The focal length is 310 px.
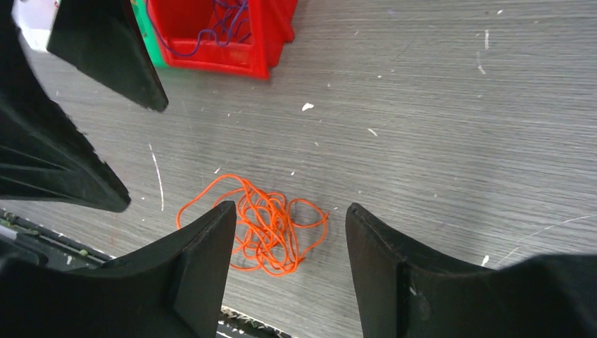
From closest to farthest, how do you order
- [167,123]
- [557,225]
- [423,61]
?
[557,225] → [423,61] → [167,123]

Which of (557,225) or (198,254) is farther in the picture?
(557,225)

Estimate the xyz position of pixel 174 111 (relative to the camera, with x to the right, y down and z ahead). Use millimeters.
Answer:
(-132, -67, 333)

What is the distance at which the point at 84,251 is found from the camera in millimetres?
335

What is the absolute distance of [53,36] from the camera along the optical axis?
0.600 feet

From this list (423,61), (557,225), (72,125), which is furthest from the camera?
(423,61)

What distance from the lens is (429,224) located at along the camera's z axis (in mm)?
224

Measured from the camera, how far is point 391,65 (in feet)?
0.858

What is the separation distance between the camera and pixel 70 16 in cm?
17.4

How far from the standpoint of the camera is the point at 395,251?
0.278 ft

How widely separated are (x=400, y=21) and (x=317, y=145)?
132mm

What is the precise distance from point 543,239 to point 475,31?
166mm

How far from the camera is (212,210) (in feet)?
0.428

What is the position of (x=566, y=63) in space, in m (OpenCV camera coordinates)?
(0.196, -0.079, 0.217)

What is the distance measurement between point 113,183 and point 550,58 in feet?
0.987

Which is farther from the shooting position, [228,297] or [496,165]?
[228,297]

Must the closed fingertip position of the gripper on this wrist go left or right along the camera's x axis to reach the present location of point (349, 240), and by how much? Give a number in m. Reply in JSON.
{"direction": "right", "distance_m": 0.028}

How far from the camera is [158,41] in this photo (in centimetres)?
29.5

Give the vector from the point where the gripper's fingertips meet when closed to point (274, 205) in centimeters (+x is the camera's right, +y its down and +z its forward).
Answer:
(-1.4, 1.0, 11.9)

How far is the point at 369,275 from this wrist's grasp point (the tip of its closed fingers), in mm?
57

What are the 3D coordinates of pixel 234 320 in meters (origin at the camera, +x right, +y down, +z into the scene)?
(-0.052, 0.127, 0.261)

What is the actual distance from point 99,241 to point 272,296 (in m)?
0.212

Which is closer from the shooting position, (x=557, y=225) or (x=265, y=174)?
(x=557, y=225)

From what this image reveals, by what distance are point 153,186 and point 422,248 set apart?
29.8cm

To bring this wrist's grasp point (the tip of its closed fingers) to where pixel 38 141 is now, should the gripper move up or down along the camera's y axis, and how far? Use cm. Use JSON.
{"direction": "up", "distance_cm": 3.1}

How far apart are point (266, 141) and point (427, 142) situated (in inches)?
5.49

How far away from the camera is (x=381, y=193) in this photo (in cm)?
24.1
